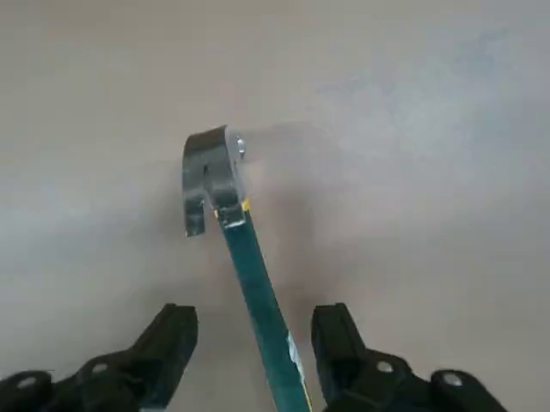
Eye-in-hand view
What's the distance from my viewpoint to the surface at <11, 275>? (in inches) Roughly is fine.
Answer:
9 inches.
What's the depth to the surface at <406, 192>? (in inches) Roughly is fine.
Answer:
9 inches.
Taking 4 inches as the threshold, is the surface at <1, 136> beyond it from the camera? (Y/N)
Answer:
Y.
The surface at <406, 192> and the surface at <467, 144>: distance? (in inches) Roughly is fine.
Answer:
2 inches.
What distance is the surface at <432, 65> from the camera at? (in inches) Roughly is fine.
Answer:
8 inches.
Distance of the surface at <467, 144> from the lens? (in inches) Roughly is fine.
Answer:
9 inches.
